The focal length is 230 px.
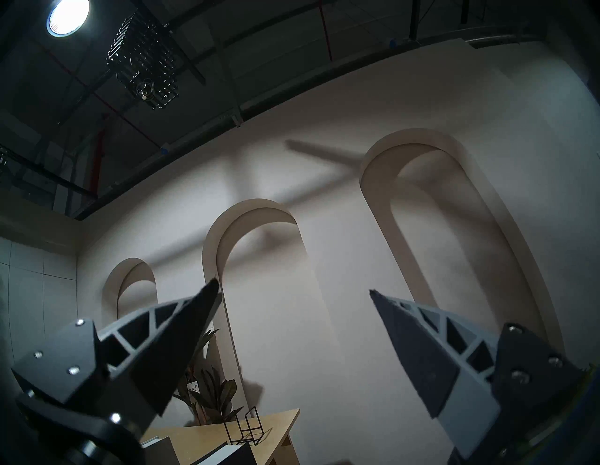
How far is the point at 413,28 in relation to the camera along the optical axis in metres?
1.47

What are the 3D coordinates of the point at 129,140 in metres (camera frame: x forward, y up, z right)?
(3.548, 1.606, -2.899)

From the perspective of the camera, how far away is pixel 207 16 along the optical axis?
88.94 inches

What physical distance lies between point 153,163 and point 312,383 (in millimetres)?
2429

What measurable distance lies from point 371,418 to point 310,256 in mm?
998

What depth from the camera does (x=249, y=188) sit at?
5.893 ft

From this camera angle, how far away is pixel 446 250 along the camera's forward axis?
4.706ft

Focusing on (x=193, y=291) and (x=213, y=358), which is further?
(x=193, y=291)

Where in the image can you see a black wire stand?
(243,428)

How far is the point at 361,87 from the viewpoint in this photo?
179.9cm

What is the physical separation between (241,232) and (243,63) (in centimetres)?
282.0

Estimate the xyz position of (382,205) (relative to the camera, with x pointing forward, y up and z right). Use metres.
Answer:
(1.649, 0.197, 0.628)

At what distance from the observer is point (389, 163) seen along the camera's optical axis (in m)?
1.73

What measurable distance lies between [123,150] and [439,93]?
4738 mm

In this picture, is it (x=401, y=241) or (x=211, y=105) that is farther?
(x=211, y=105)

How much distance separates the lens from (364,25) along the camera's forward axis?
116.49 inches

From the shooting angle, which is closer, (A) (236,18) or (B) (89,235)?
(B) (89,235)

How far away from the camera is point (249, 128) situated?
6.562ft
